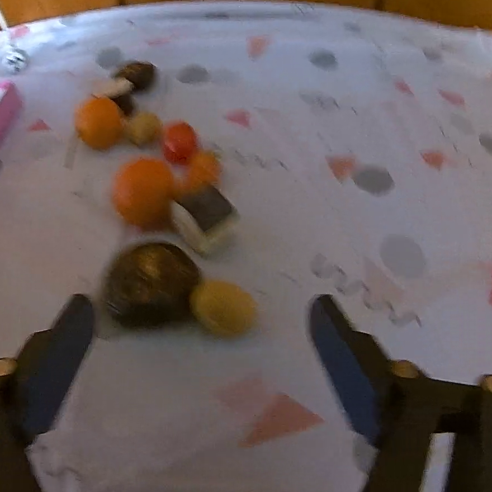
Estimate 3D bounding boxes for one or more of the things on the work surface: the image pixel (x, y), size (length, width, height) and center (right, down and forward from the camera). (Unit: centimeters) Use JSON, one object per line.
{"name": "small yellow-brown ball", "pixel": [225, 309], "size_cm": [2.8, 2.1, 1.8], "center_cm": [-1.0, 3.1, 15.6]}
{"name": "dark brown round object", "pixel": [147, 284], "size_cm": [4.5, 3.6, 2.2], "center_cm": [-4.3, 2.2, 15.9]}
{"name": "small dark brown object", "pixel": [204, 217], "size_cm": [2.4, 2.4, 2.9], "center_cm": [-2.2, -1.2, 18.0]}
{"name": "orange fruit", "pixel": [143, 189], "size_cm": [3.5, 2.6, 3.0], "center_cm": [-5.7, -2.7, 18.8]}

